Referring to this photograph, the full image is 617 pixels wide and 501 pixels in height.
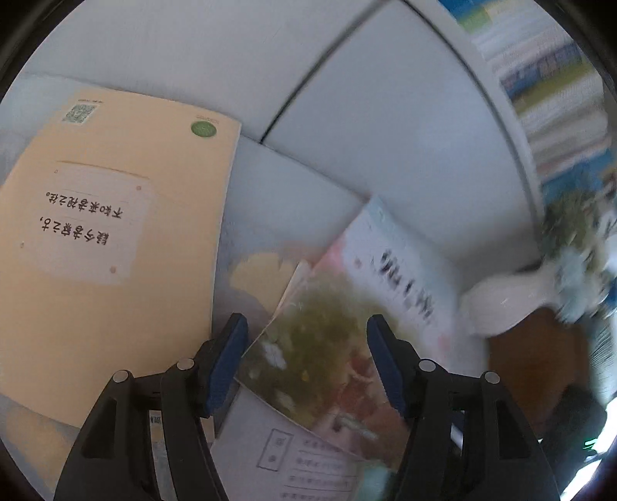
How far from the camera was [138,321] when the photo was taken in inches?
3.46

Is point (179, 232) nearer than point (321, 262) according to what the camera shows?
Yes

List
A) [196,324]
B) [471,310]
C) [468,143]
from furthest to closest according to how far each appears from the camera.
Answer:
[471,310] > [468,143] > [196,324]

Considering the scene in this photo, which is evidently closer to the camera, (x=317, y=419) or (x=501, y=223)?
(x=317, y=419)

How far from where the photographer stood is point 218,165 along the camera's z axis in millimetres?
148

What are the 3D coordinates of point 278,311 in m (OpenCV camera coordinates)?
(-0.016, 0.033, 0.139)

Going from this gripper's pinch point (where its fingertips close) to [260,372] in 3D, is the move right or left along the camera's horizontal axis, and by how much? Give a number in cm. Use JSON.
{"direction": "left", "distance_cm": 2.4}

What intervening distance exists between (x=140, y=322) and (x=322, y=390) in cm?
10.6

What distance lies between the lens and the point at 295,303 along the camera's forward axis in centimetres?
14.7

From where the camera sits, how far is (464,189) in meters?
0.196

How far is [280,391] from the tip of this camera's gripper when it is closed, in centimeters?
4.4

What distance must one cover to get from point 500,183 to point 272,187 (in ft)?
0.752

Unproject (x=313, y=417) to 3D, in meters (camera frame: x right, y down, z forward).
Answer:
(0.005, 0.092, 0.114)

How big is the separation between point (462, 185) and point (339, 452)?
0.250 m

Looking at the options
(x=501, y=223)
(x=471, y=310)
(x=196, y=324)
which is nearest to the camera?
(x=196, y=324)

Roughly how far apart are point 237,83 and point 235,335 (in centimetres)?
15.7

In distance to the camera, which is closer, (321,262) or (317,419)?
(317,419)

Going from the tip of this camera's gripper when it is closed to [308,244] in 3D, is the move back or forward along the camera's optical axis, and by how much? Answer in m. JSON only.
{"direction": "forward", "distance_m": 0.046}

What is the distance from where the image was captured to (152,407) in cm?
6.0

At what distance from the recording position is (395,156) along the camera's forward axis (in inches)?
7.00

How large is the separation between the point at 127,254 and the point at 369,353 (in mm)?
160

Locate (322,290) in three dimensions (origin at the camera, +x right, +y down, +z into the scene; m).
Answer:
(0.012, 0.023, 0.161)

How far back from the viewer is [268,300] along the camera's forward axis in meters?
0.139

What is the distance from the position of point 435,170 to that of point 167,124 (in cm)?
22.7

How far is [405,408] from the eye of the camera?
6.4 centimetres

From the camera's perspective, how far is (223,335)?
9.5 centimetres

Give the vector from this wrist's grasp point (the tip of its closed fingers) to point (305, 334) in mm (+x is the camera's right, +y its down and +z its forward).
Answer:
(0, 12, 8)
